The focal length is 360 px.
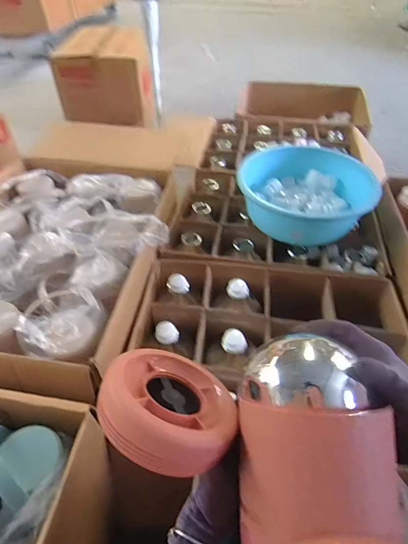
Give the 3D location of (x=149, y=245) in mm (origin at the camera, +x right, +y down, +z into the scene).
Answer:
(-134, -66, 885)

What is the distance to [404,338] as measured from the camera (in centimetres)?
75.0

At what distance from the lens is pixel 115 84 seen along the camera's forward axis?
199.3cm

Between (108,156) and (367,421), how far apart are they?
3.429ft

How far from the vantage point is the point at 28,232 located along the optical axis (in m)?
0.95

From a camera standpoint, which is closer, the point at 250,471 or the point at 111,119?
the point at 250,471

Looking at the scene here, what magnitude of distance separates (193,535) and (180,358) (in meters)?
0.18

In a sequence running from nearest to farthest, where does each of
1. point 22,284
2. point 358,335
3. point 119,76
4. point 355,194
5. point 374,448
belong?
point 374,448
point 358,335
point 22,284
point 355,194
point 119,76

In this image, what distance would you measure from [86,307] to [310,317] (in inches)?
21.81

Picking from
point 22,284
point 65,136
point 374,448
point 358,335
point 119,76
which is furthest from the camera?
point 119,76

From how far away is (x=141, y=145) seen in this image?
1.13 metres

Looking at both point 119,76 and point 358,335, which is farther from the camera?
point 119,76

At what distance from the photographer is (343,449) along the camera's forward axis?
306 mm

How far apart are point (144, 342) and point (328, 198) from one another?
0.68 m

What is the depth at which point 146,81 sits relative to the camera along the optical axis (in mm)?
2204

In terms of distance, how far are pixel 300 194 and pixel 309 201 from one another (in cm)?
4.6

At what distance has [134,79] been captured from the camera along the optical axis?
202.5 cm

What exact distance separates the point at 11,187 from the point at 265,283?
808 mm

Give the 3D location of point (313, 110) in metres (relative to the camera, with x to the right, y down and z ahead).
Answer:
(0.554, -0.815, 1.796)

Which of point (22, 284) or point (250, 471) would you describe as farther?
point (22, 284)

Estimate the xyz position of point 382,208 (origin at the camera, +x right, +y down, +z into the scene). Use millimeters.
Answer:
(498, -178, 996)

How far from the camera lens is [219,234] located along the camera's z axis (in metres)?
1.01

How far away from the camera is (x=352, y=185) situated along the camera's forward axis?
1.02 meters
